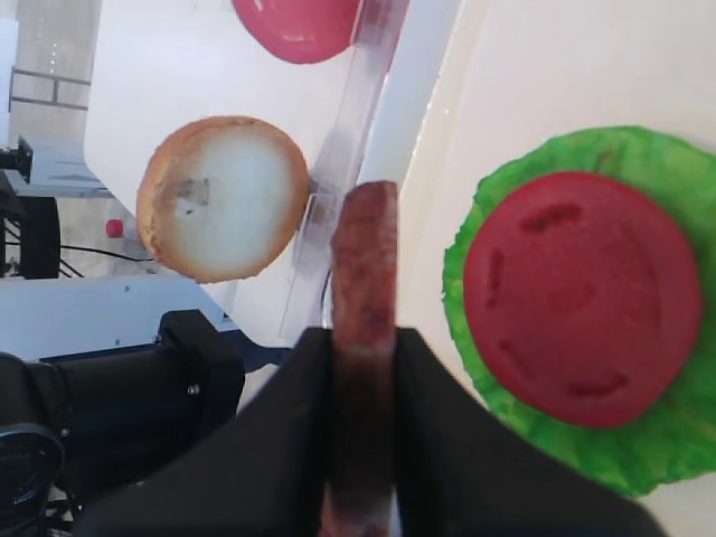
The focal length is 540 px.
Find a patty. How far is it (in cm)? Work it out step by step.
Position in the image: (365, 252)
Opposite edges: (335, 358), (393, 360)
Span in the image = sqrt((393 - 335)**2 + (360 - 358)**2) = 58 px
Actual span ~ 1.1 cm
Depth = focal length * actual span / span in the image = 540 * 1.1 / 58 = 10.2 cm
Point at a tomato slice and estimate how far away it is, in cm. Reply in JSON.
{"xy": [576, 297], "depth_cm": 18.3}
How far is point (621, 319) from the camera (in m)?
0.172
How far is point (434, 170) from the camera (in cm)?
26.7
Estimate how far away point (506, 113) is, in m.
0.236
